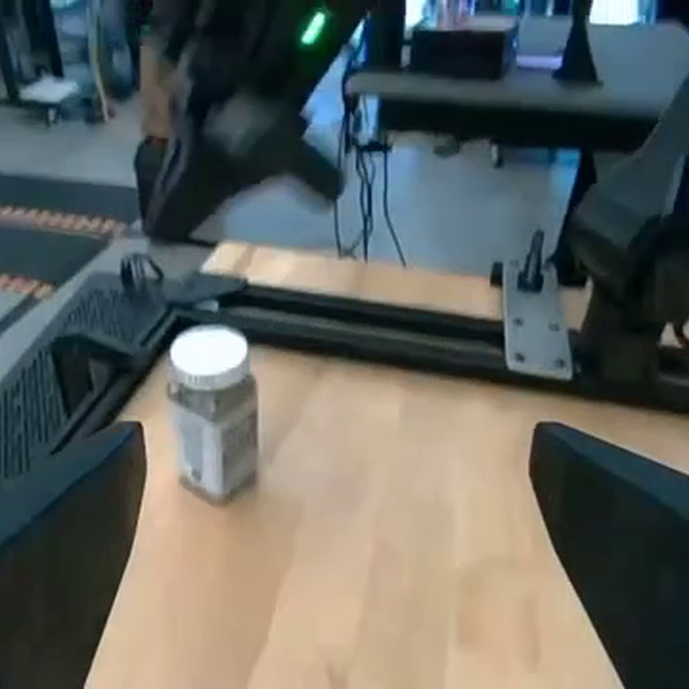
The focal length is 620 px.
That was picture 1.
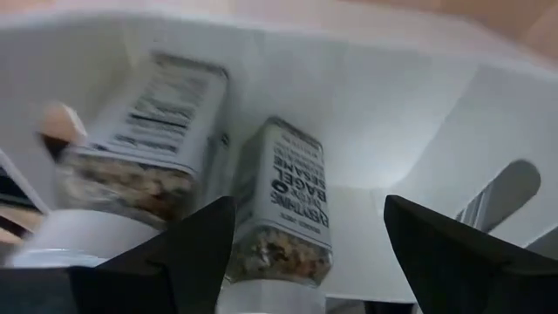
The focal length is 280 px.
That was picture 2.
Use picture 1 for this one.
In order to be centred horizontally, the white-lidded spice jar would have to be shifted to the right.
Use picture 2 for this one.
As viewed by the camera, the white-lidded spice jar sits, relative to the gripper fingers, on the left.
